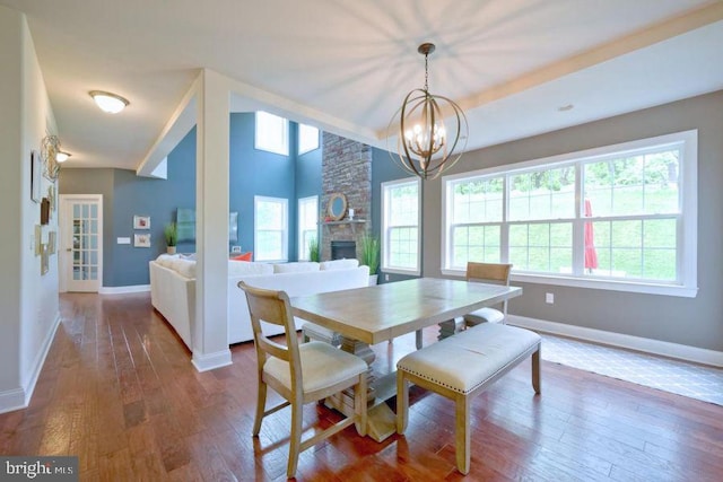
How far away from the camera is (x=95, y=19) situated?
82.6 inches

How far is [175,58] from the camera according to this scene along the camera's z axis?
2.53m

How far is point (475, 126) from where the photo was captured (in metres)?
3.69

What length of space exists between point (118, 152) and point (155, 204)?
1.56 meters

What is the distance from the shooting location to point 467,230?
466 centimetres

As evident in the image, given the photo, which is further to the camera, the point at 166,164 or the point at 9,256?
the point at 166,164

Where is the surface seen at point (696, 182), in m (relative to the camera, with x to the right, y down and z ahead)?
(3.04, -0.53, 2.87)

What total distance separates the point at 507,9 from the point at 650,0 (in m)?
0.82

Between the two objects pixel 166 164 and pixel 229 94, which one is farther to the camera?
pixel 166 164

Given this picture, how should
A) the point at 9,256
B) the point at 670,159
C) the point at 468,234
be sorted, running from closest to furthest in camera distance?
the point at 9,256, the point at 670,159, the point at 468,234

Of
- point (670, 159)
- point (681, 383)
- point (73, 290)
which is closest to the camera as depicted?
point (681, 383)

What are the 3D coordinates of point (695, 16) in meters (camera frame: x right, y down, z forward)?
(2.09, -1.41, 1.98)

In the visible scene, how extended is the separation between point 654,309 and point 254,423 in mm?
3719

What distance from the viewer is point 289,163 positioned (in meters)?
8.31

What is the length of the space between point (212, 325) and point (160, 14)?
2257 mm

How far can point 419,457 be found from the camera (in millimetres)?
1593

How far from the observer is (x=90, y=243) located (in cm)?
638

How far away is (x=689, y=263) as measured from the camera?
9.52 feet

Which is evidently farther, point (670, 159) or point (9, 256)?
point (670, 159)

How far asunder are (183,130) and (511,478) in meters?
4.50

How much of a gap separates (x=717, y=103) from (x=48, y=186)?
242 inches

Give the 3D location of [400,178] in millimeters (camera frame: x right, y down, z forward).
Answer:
(670, -1068, 5430)

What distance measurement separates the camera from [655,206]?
313 centimetres
